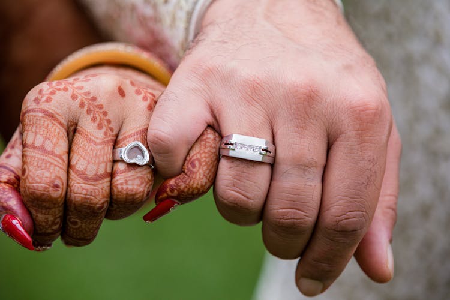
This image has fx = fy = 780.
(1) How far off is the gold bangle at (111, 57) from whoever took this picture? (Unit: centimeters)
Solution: 39.8 centimeters.
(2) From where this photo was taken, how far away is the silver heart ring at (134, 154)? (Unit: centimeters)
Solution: 33.9 centimeters.
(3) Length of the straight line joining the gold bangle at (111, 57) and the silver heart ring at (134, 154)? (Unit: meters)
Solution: 0.079 meters.
